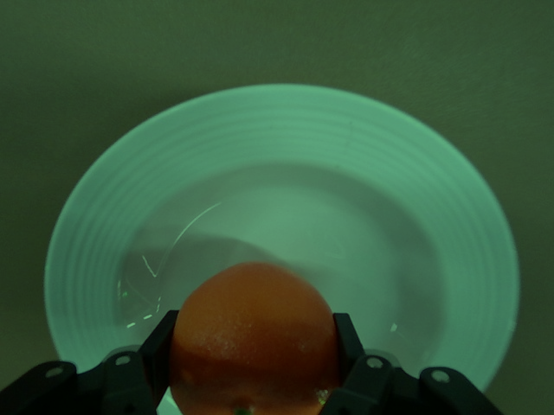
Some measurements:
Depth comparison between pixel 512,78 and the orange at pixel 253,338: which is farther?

That would be pixel 512,78.

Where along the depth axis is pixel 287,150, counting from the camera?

Its depth is about 14.7 centimeters.

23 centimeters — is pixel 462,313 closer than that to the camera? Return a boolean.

true

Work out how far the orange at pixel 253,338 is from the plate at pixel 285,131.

About 8.3 centimeters, straight-line.

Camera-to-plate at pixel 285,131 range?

14.2 centimeters from the camera.

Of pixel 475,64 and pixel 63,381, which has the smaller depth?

Pixel 63,381 is in front.

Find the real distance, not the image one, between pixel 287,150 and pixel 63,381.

It comes to 11.4 centimeters.

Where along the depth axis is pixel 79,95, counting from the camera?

Roughly 15.3 centimeters.

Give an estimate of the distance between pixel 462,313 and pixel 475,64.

Around 11.4 centimeters, point to point.

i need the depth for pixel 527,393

That's 20.7 centimeters.

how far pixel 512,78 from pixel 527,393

About 18.9 centimeters apart.

